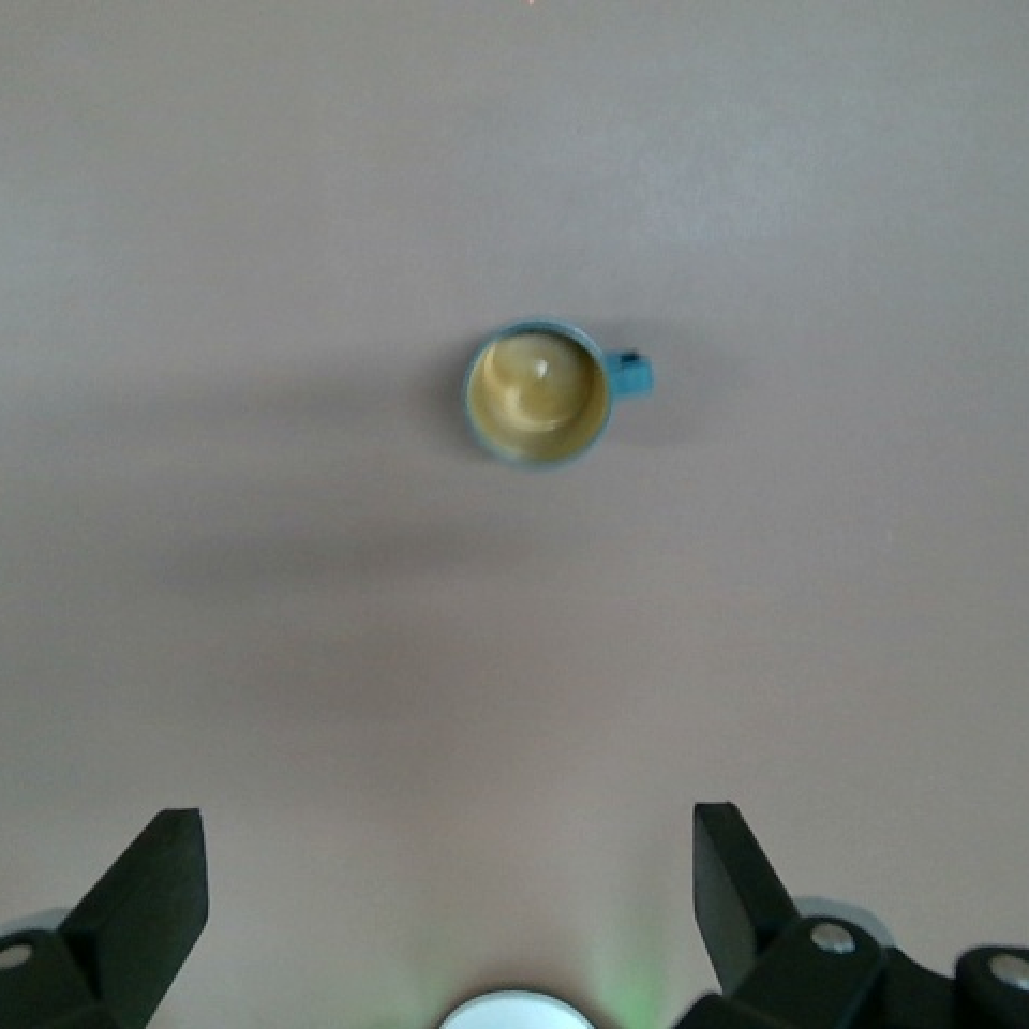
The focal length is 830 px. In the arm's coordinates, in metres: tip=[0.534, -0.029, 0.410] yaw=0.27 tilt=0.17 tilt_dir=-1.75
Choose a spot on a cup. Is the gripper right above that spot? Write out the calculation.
Cup: pixel (539, 391)
Going straight down, the gripper lands at: (527, 445)
Error right in the image: about 0.008 m
Error up in the image: about 0.034 m
Image right, in the arm's axes = (cos(yaw), sin(yaw)) = (cos(0.27), sin(0.27)) = (0.964, 0.267)
Image up, in the arm's axes = (-sin(yaw), cos(yaw)) = (-0.267, 0.964)
Move = error right * image right + error up * image up = 0.008 * (0.964, 0.267) + 0.034 * (-0.267, 0.964) = (-0.001, 0.035) m
Goal = tip + move = (0.534, -0.029) + (-0.001, 0.035) = (0.533, 0.006) m
Distance to move = sqrt((-0.001)^2 + 0.035^2) = 0.035 m
Lined up (within 0.02 m)? 0.035 >= 0.02, so no
